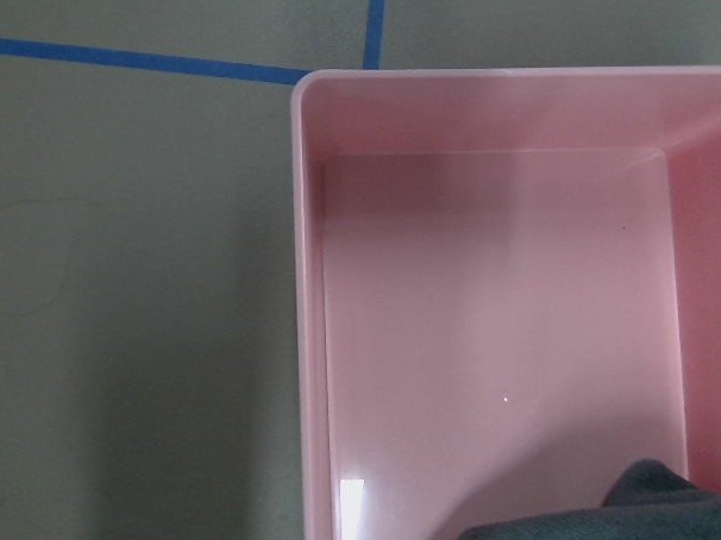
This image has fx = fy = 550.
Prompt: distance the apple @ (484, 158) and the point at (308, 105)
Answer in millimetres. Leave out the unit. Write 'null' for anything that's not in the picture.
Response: null

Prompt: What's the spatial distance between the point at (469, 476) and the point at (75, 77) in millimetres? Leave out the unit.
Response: 340

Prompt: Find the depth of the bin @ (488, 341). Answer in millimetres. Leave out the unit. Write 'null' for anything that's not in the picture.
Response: 337

